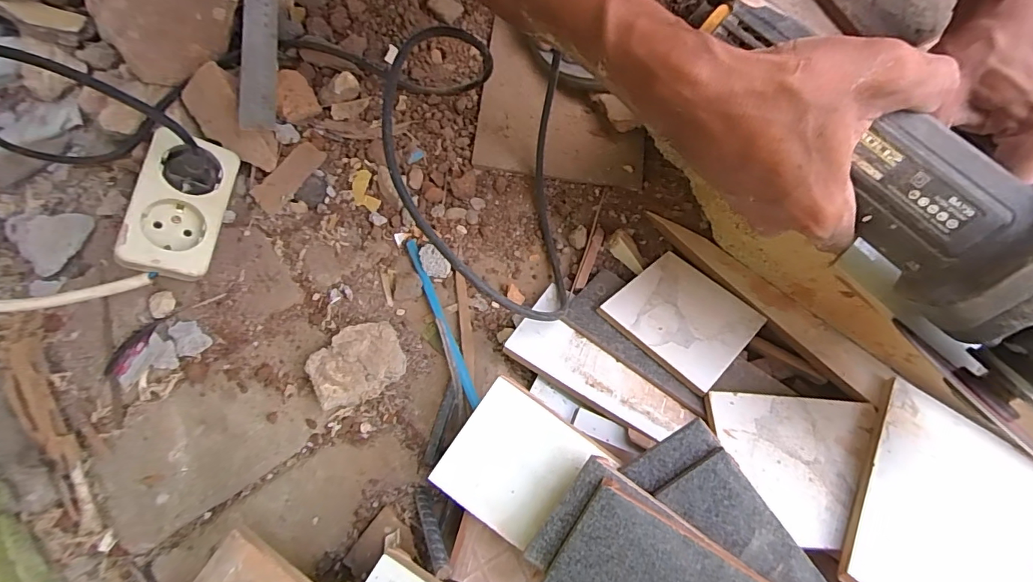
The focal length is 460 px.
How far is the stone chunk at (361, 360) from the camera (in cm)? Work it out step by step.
Edges: (311, 384), (400, 344)
True size ≈ 7.4 cm
Size in the image = √((400 - 311)² + (384 - 344)²) = 98 px
Distance from the camera = focal length × true size / size in the image = 460 × 7.4 / 98 = 34.7 cm
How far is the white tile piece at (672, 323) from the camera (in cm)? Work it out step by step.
Edges: (633, 278), (734, 359)
True size ≈ 9.8 cm
Size in the image = √((734 - 633)² + (359 - 278)²) = 129 px
Distance from the camera = focal length × true size / size in the image = 460 × 9.8 / 129 = 34.9 cm
